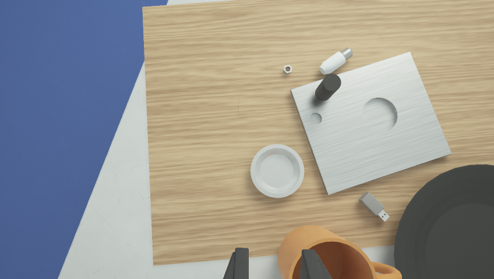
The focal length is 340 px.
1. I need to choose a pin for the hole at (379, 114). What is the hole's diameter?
1.7 inches
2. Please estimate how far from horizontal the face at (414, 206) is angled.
26°
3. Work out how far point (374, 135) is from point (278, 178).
4.8 inches
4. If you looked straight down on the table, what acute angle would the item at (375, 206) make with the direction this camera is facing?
46°
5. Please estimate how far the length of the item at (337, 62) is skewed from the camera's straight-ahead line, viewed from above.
52°
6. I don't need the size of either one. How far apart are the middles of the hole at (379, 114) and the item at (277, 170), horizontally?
5.5 inches
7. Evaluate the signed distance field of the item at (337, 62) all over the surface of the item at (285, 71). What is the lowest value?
1.3 inches
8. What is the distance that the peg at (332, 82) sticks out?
1.7 inches
